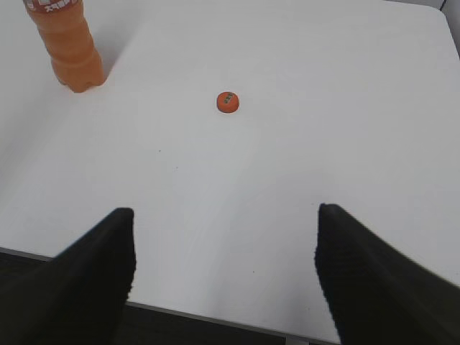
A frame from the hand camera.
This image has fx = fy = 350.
Prompt: From the camera's view, a person staring at the bottle at <61, 23> hears 'look at the small orange cap at <227, 100>'. Which way do they turn, right or left?
Response: right

Prompt: Starting your eye at the bottle at <61, 23> in the image and moving it to the small orange cap at <227, 100>, does your gaze move right or left?
Response: right

